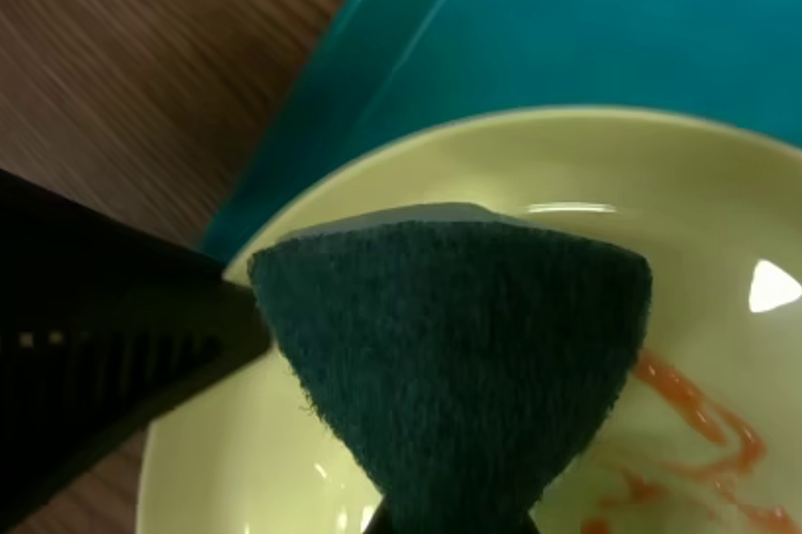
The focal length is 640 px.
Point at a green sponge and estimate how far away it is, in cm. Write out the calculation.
Pixel: (457, 319)
Edge pixels: (333, 429), (609, 245)
Span in the image = √((609 − 333)² + (429 − 245)²) = 332 px
Real span ≈ 3.9 cm
Distance = focal length × real span / span in the image = 640 × 3.9 / 332 = 7.5 cm
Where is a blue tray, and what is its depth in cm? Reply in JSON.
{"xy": [736, 30], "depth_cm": 14.0}
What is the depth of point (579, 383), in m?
0.07
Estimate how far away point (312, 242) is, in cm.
7.8
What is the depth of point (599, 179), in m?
0.13
